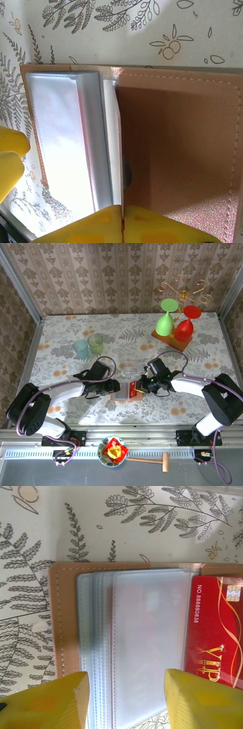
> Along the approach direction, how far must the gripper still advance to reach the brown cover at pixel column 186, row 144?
about 1.4 cm
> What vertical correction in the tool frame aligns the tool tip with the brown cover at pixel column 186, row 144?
up: 2.4 cm
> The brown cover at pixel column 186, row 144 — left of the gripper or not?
no
